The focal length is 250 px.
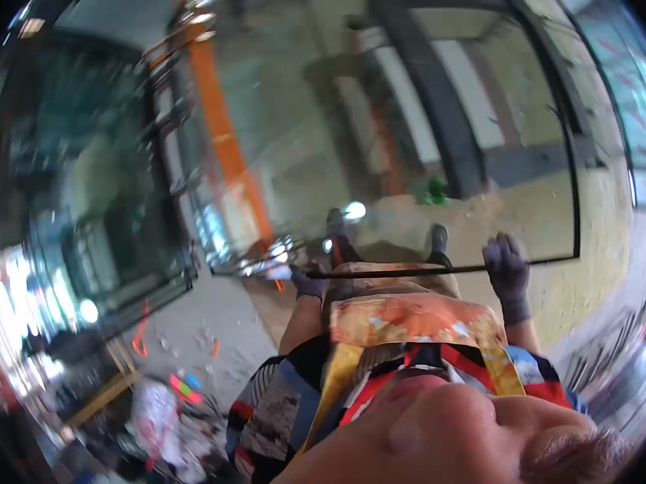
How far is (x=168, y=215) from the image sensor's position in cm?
120.0

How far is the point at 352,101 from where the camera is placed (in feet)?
3.721

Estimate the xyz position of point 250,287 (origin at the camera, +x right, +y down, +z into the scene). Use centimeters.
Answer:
(-41.6, 26.0, 136.1)

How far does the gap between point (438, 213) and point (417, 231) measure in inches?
5.99

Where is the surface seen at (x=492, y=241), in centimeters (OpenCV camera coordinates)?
(34.8, 0.0, 42.3)

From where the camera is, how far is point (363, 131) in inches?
46.46

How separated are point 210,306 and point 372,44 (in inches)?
63.83

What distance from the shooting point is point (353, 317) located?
0.253 m

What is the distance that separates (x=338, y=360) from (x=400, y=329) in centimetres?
6.8

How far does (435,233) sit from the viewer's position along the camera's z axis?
113.4cm

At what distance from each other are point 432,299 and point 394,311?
4.9 cm

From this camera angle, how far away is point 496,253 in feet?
1.344

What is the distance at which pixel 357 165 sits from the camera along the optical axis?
1.245 meters

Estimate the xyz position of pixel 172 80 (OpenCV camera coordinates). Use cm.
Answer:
(-85.3, -91.1, 98.0)

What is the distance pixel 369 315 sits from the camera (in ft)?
0.838

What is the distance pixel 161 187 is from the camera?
1.128 m
